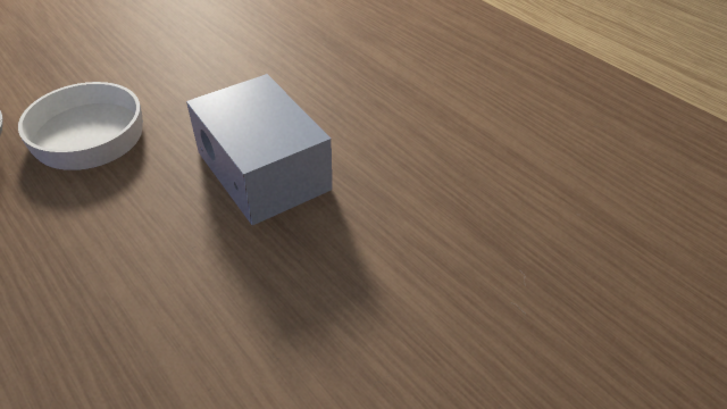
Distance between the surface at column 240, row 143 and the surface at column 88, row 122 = 8 in
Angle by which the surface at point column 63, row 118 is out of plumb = 89°
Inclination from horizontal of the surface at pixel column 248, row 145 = 0°
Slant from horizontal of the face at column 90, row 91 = 86°
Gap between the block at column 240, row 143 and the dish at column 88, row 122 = 2 in
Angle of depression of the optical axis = 46°
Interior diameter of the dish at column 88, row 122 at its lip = 4 in
